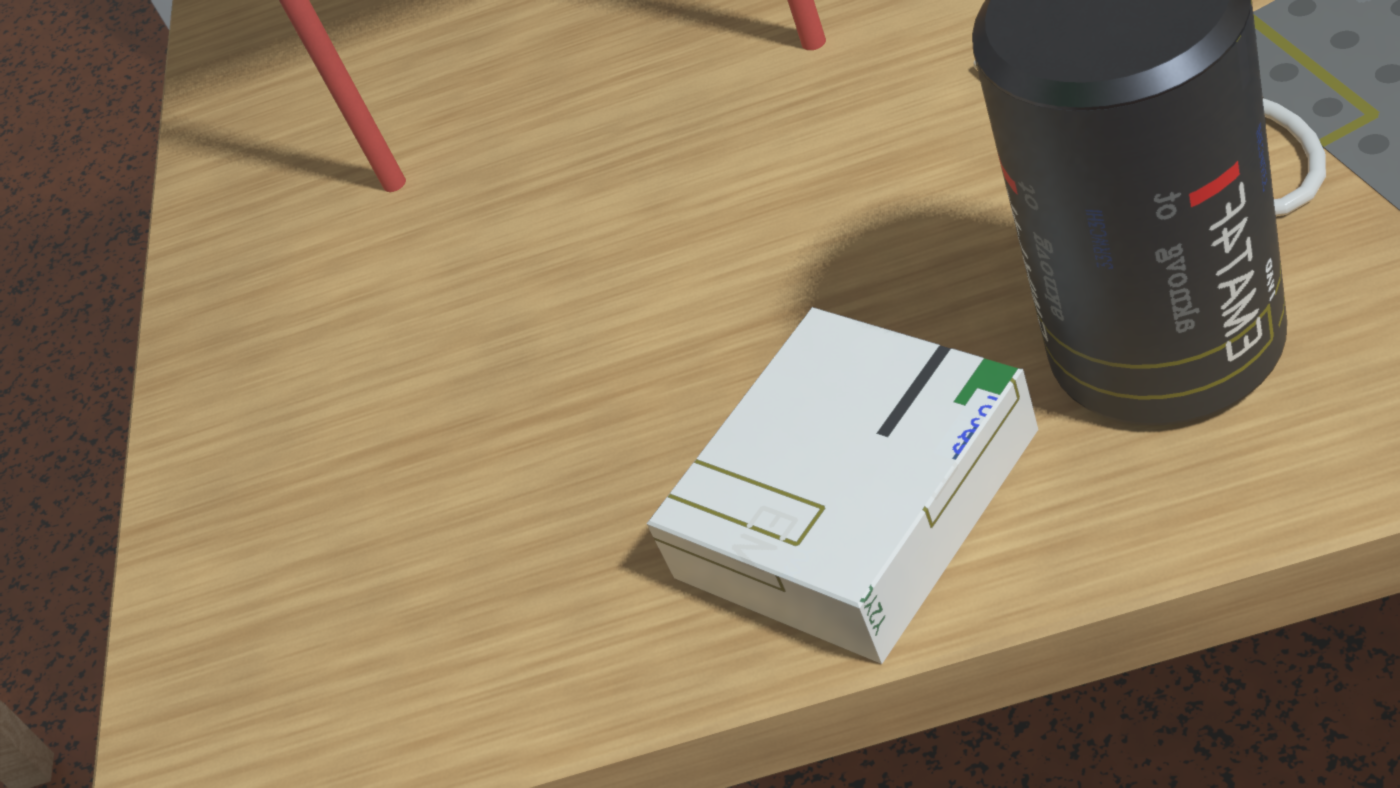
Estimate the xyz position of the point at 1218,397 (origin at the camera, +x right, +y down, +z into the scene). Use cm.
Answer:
(13.8, 0.1, 51.5)

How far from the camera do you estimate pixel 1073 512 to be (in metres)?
0.516

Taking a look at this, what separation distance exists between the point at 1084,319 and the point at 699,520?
4.50 inches

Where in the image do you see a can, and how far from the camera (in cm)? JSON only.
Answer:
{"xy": [1139, 197], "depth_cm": 46.1}

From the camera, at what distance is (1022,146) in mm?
466

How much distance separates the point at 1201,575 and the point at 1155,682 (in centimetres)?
110.0

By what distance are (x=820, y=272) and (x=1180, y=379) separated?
137 mm

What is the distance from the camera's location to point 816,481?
0.514m

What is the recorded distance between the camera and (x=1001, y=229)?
595mm

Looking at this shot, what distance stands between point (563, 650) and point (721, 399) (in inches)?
3.72

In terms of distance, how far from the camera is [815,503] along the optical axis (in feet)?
1.670

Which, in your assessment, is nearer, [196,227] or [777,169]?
[777,169]

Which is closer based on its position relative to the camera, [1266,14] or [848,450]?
[848,450]

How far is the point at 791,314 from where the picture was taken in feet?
1.961

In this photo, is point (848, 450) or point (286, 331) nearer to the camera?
point (848, 450)

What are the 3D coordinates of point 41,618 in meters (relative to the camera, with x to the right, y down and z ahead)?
(-0.674, 0.230, 1.977)

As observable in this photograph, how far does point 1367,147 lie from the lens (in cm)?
57.2

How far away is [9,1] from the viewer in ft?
9.442
